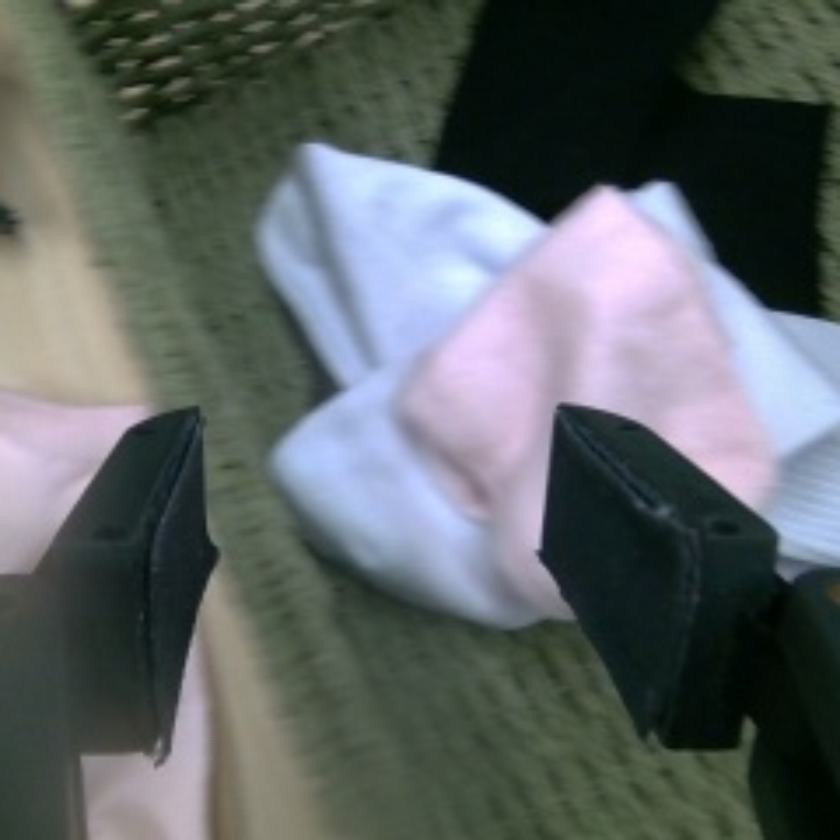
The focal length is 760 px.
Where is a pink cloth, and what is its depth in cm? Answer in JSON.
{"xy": [593, 330], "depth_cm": 18.1}
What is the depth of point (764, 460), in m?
0.179
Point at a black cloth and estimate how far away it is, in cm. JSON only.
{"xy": [575, 113], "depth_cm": 23.5}
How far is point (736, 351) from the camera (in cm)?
19.8
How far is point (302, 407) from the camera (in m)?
0.243
